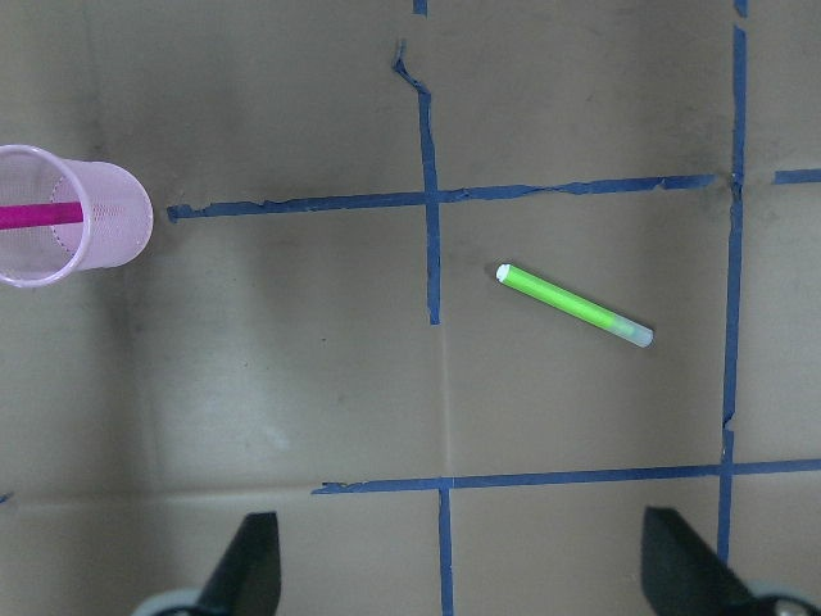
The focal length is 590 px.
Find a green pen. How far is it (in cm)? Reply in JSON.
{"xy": [511, 276], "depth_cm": 46.3}
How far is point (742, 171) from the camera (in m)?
0.460
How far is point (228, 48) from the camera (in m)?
0.449
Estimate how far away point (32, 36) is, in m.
0.450
